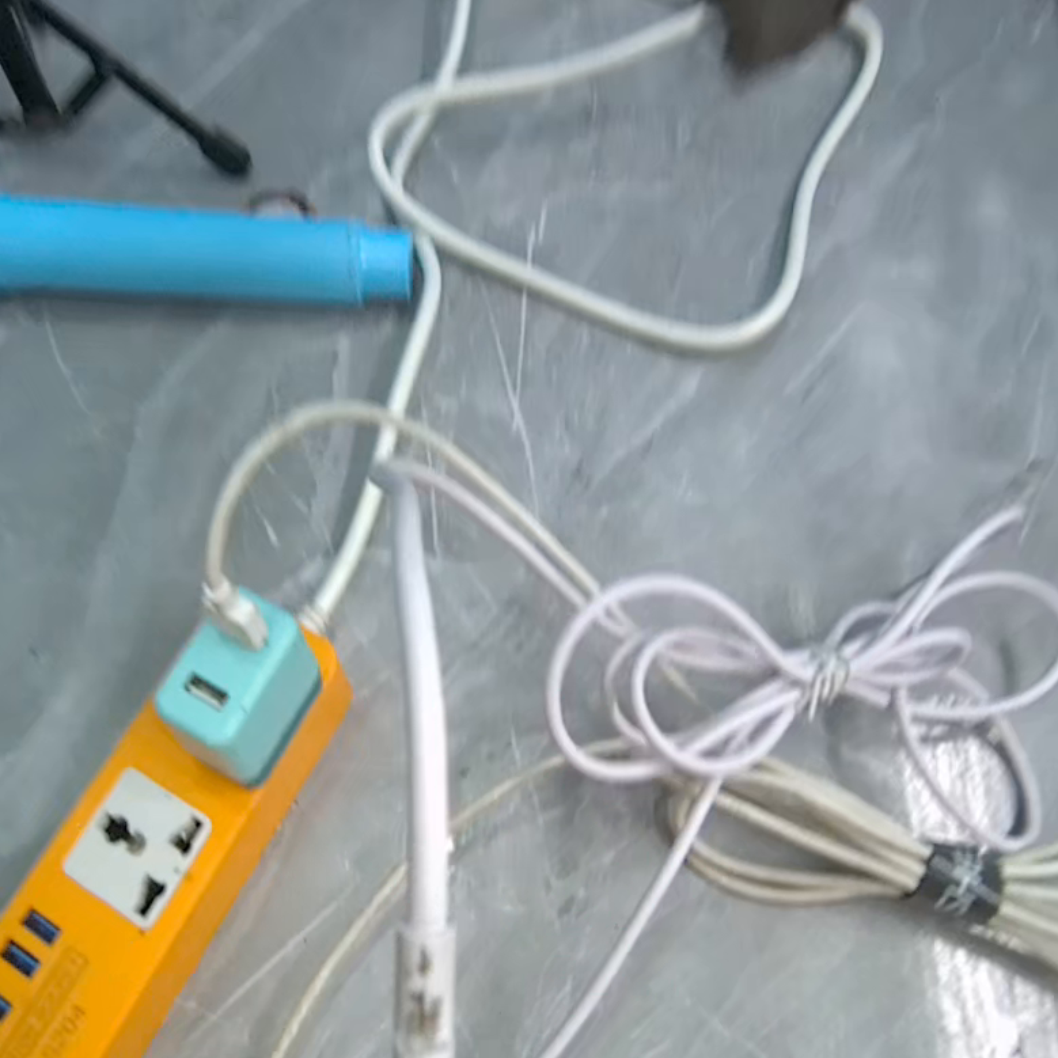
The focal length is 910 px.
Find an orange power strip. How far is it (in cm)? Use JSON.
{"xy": [44, 1026], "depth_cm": 25.5}
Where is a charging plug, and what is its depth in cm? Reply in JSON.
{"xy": [234, 697], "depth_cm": 24.2}
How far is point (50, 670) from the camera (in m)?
0.333
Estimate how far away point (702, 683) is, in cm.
31.2
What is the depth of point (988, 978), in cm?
27.0
